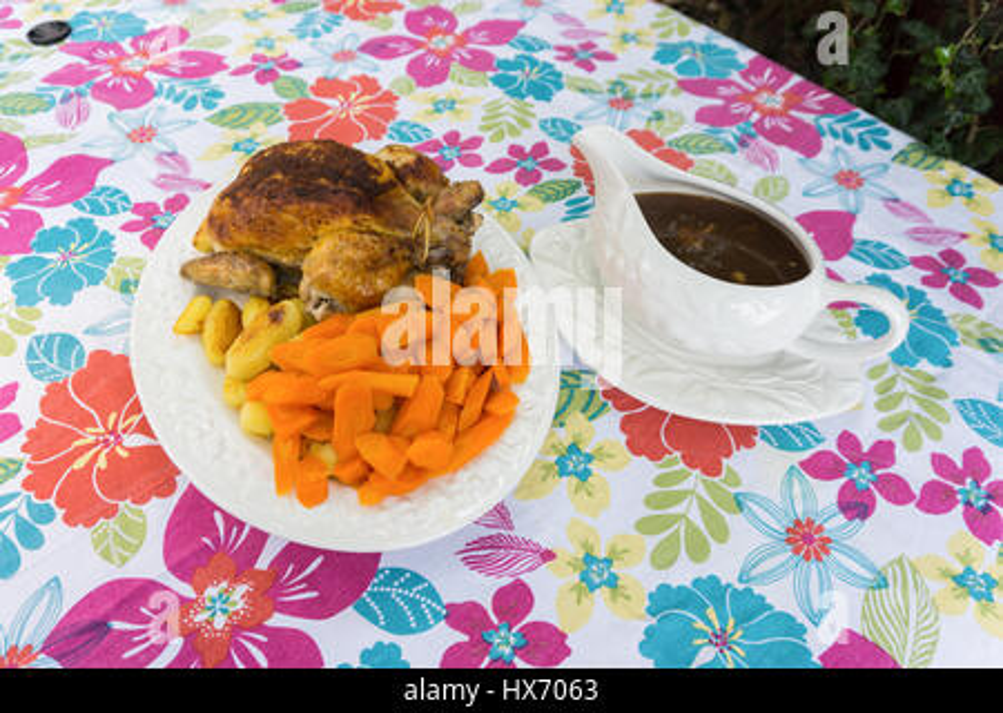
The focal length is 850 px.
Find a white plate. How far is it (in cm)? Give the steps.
Location: (248, 457)
Edges: (137, 377), (529, 462)
Size in pixels = √((529 - 137)² + (462 - 377)²) = 401 px
Real size ≈ 22.2 cm
Depth = focal length × real size / size in pixels = 850 × 22.2 / 401 = 47.1 cm
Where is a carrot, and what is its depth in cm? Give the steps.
Location: (375, 382)
Edges: (322, 379), (417, 384)
Size in pixels = √((417 - 322)² + (384 - 379)²) = 95 px
Real size ≈ 5.3 cm
Depth = focal length × real size / size in pixels = 850 × 5.3 / 95 = 47.4 cm
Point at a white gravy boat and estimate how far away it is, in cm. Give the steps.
Location: (707, 295)
Edges: (573, 143), (872, 357)
Size in pixels = √((872 - 573)² + (357 - 143)²) = 368 px
Real size ≈ 22.2 cm
Depth = focal length × real size / size in pixels = 850 × 22.2 / 368 = 51.3 cm
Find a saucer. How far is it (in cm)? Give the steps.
Location: (680, 366)
Edges: (531, 257), (850, 408)
Size in pixels = √((850 - 531)² + (408 - 257)²) = 353 px
Real size ≈ 22.2 cm
Depth = focal length × real size / size in pixels = 850 × 22.2 / 353 = 53.5 cm
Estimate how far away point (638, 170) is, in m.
0.563
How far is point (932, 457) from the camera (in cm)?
54.2
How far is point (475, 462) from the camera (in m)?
0.478
